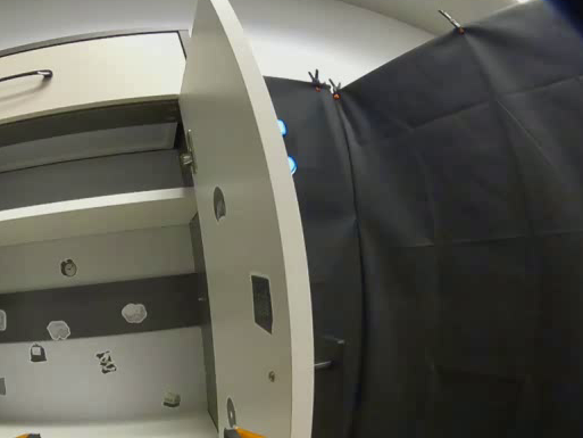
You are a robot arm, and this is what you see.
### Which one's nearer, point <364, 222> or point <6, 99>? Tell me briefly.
Pretty sure it's point <6, 99>.

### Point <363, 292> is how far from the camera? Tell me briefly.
Close to 92.3 cm.

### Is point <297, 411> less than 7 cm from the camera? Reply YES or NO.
NO.

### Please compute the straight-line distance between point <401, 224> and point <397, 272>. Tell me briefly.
Roughly 13.8 cm.

